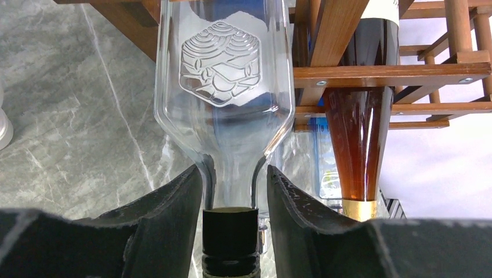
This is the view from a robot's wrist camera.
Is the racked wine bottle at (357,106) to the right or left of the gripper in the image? Right.
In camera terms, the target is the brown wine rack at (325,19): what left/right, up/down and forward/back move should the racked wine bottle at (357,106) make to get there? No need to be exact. Left 6 cm; up 3 cm; back 10 cm.
